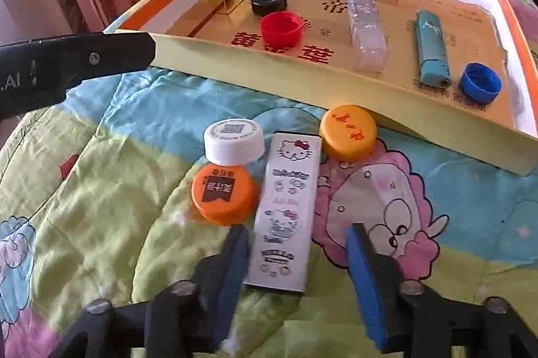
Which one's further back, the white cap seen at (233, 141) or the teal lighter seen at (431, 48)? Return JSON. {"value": "teal lighter"}
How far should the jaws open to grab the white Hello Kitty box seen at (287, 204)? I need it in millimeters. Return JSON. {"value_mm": 25}
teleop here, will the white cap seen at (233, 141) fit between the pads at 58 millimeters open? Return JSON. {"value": true}
